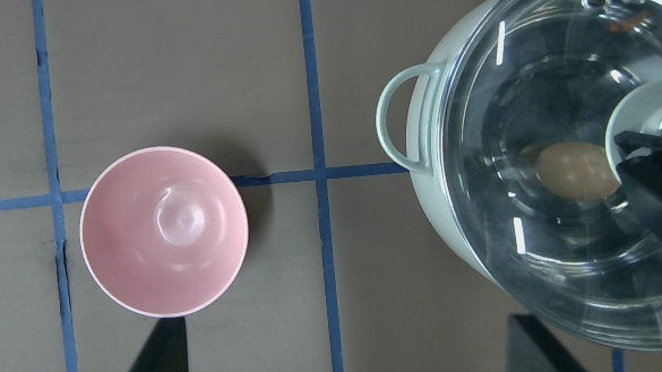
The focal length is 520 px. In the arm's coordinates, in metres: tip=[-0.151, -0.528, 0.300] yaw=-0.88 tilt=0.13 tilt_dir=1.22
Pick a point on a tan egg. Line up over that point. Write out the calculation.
Tan egg: pixel (573, 170)
Going straight down, the gripper lands at: (339, 206)
Gap right in the image ≈ 0.165 m
Gap up in the image ≈ 0.036 m
Image right, in the arm's axes = (cos(yaw), sin(yaw)) = (cos(-0.88), sin(-0.88)) = (0.637, -0.771)
Image up, in the arm's axes = (-sin(yaw), cos(yaw)) = (0.771, 0.637)
Move = gap right * image right + gap up * image up = 0.165 * (0.637, -0.771) + 0.036 * (0.771, 0.637) = (0.133, -0.104) m
Goal = tip + move = (-0.151, -0.528) + (0.133, -0.104) = (-0.018, -0.632) m
Length of the move = sqrt(0.133^2 + (-0.104)^2) = 0.169 m
Lined up before moving (within 0.02 m)? 0.169 >= 0.02, so no
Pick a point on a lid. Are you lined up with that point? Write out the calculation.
Lid: pixel (585, 53)
Going straight down, the gripper lands at: (339, 206)
Gap right in the image ≈ 0.180 m
Gap up in the image ≈ 0.121 m
Image right, in the arm's axes = (cos(yaw), sin(yaw)) = (cos(-0.88), sin(-0.88)) = (0.637, -0.771)
Image up, in the arm's axes = (-sin(yaw), cos(yaw)) = (0.771, 0.637)
Move = gap right * image right + gap up * image up = 0.180 * (0.637, -0.771) + 0.121 * (0.771, 0.637) = (0.208, -0.062) m
Goal = tip + move = (-0.151, -0.528) + (0.208, -0.062) = (0.057, -0.590) m
Length of the move = sqrt(0.208^2 + (-0.062)^2) = 0.217 m
Lined up (within 0.02 m)? 0.217 >= 0.02, so no
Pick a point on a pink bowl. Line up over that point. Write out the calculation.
Pink bowl: pixel (162, 215)
Going straight down, the gripper lands at: (339, 206)
Gap right in the image ≈ -0.155 m
Gap up in the image ≈ -0.005 m
Image right, in the arm's axes = (cos(yaw), sin(yaw)) = (cos(-0.88), sin(-0.88)) = (0.637, -0.771)
Image up, in the arm's axes = (-sin(yaw), cos(yaw)) = (0.771, 0.637)
Move = gap right * image right + gap up * image up = -0.155 * (0.637, -0.771) + (-0.005) * (0.771, 0.637) = (-0.103, 0.116) m
Goal = tip + move = (-0.151, -0.528) + (-0.103, 0.116) = (-0.254, -0.412) m
Length of the move = sqrt((-0.103)^2 + 0.116^2) = 0.155 m
Lined up before moving (within 0.02 m)? 0.155 >= 0.02, so no
